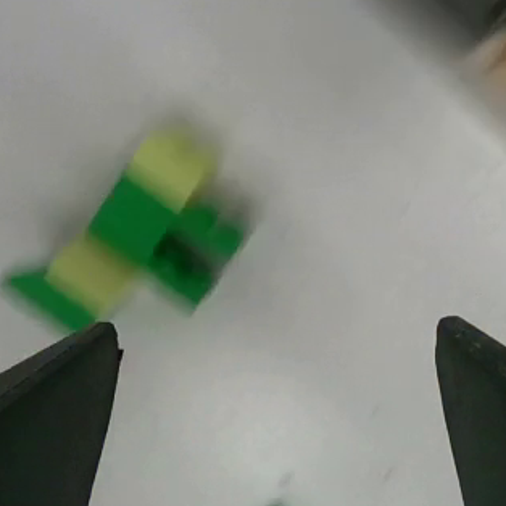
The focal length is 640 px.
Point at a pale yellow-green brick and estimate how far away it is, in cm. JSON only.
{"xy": [89, 271], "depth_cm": 28.9}
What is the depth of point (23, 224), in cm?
32.9
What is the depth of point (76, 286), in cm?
28.4
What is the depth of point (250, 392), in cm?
33.1
